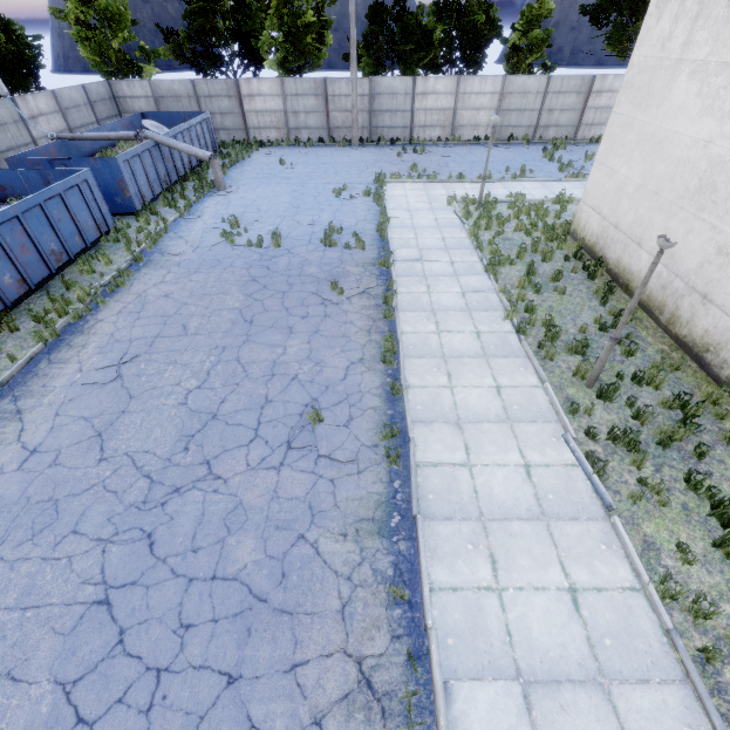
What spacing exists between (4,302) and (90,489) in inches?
296

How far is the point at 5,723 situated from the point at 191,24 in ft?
113

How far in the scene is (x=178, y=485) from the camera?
650 centimetres

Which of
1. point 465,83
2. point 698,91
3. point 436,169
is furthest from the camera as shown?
point 465,83

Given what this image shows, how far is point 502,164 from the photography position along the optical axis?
866 inches

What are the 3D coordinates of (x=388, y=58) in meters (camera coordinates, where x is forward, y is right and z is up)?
(26.06, 1.62, 21.36)

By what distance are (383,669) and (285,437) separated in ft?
13.0

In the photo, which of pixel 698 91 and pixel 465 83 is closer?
pixel 698 91

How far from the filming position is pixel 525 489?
6383 millimetres

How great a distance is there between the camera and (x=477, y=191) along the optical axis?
18.3 m

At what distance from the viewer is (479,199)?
634 inches

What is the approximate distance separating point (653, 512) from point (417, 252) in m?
9.92

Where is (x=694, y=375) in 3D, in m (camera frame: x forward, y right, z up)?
(8.43, 7.41, -0.24)

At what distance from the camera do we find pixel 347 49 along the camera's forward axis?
249ft

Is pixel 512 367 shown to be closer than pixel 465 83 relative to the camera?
Yes

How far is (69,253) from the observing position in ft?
41.2

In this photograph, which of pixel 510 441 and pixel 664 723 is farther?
pixel 510 441

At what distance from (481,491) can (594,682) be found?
2.62 meters

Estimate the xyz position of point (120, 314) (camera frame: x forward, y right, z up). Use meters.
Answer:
(10.52, -6.87, 1.41)

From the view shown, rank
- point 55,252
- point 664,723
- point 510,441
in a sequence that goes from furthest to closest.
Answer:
point 55,252
point 510,441
point 664,723

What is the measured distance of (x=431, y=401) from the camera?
7.93 m

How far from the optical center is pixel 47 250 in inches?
462

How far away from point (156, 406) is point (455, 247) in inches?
425
